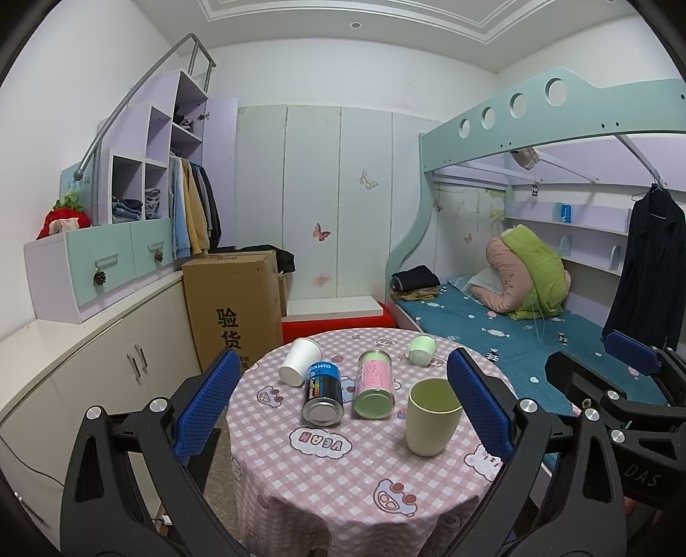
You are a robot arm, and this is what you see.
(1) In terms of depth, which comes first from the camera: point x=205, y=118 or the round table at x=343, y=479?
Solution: the round table at x=343, y=479
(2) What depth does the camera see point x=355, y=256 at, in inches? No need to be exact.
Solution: Maybe 77 in.
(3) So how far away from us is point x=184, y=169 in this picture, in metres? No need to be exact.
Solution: The camera is 1.19 m from point x=184, y=169.
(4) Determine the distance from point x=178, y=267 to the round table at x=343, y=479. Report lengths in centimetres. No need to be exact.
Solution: I get 135 cm.
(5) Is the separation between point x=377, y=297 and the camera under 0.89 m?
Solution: No
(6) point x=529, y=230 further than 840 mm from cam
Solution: Yes
